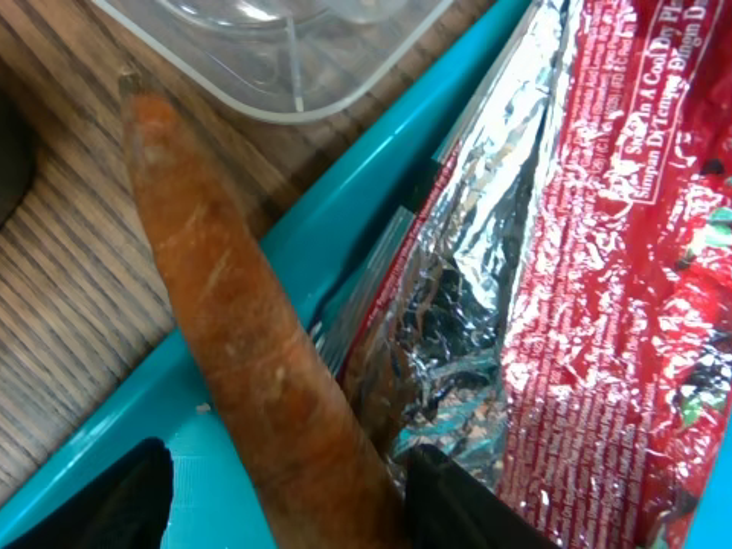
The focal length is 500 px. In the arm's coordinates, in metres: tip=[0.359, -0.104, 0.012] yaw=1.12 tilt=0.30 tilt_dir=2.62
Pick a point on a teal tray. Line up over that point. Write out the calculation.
Teal tray: at (316, 244)
Where the gripper would land: (288, 451)
Error right in the picture ≈ 0.005 m
Error up in the picture ≈ 0.039 m
Picture right, in the arm's axes = (cos(yaw), sin(yaw)) = (cos(1.12), sin(1.12)) = (0.436, 0.900)
Picture up, in the arm's axes = (-sin(yaw), cos(yaw)) = (-0.900, 0.436)
Move = error right * picture right + error up * picture up = 0.005 * (0.436, 0.900) + 0.039 * (-0.900, 0.436) = (-0.033, 0.022) m
Target = tip + move = (0.359, -0.104) + (-0.033, 0.022) = (0.326, -0.082) m
Length of the move = sqrt((-0.033)^2 + 0.022^2) = 0.040 m
Lined up before moving (within 0.02 m)? 0.040 >= 0.02, so no
